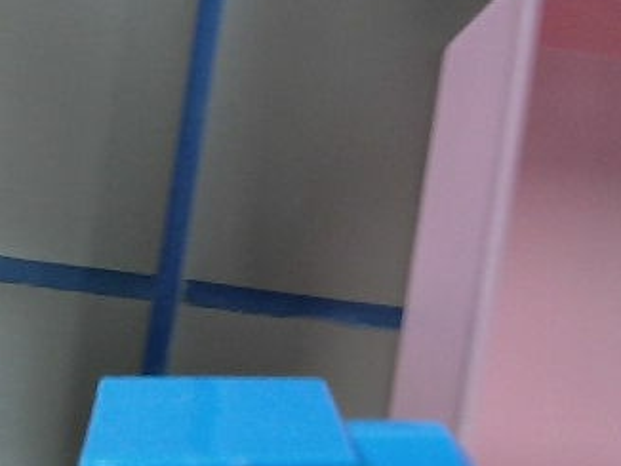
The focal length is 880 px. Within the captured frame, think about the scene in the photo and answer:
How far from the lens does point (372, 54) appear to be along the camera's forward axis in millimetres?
368

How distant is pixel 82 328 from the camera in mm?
348

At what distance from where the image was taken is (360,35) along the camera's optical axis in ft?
1.205

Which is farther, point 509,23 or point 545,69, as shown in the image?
point 545,69

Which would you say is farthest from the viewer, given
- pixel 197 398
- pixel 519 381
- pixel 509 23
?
pixel 519 381

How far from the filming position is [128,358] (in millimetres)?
351

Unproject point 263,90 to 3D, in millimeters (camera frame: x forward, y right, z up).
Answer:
(360, -19, 58)

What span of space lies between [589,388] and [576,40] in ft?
0.469

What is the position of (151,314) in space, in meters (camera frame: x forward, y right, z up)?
(0.353, -0.064, -0.033)

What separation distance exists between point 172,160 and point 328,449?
0.798 ft

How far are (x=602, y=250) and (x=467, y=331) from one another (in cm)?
12.4

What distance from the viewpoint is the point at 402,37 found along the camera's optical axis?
370mm

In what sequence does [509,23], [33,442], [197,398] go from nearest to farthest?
1. [197,398]
2. [509,23]
3. [33,442]

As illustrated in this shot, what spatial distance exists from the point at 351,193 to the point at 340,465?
0.248 metres

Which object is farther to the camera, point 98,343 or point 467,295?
point 98,343

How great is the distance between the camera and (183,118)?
0.355 metres

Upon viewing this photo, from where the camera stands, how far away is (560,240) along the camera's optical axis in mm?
379

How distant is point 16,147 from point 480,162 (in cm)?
17.9

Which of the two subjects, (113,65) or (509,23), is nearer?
(509,23)

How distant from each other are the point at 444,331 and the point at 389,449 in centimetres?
17.5

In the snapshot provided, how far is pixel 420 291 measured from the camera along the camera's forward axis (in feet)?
1.141

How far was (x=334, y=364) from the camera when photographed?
36.6 centimetres

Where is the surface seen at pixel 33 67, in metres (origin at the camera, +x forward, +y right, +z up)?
(0.344, -0.111, 0.066)
